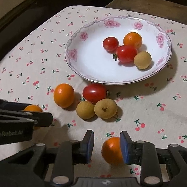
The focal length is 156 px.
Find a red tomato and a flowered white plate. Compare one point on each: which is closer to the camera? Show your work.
Red tomato: at (94, 92), depth: about 21.9 cm
Flowered white plate: at (88, 63), depth: about 26.9 cm
Depths: 21.9 < 26.9
Answer: red tomato
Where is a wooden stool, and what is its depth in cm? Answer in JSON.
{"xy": [157, 8], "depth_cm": 38.9}
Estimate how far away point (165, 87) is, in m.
0.232
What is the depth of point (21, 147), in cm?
21.1
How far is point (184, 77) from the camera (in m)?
0.237
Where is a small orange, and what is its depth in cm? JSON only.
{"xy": [112, 153], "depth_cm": 14.7}
